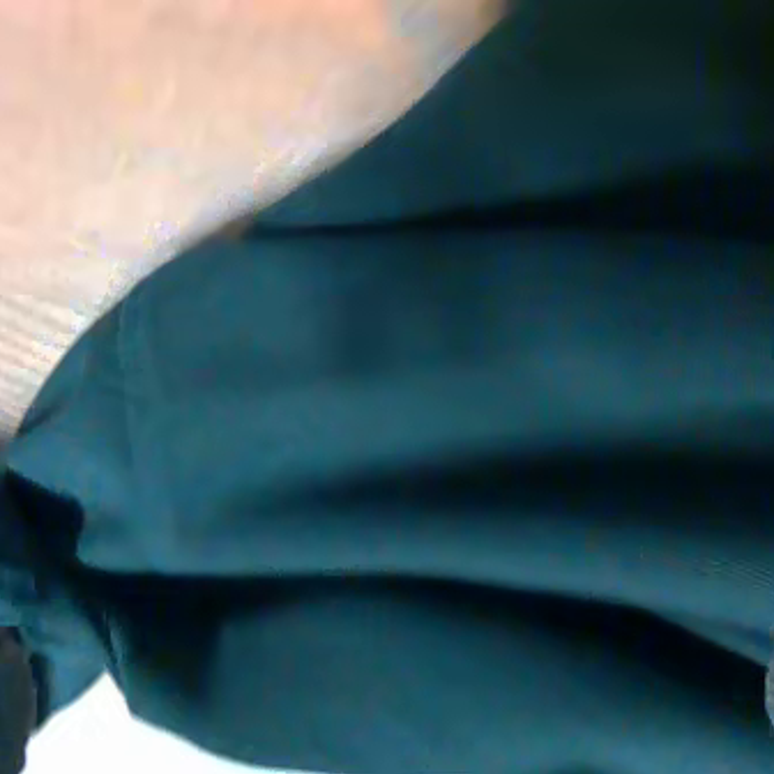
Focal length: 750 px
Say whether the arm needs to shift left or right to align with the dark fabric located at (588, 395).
Right, I think.
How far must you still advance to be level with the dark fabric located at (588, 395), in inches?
Close to 2.5 in.
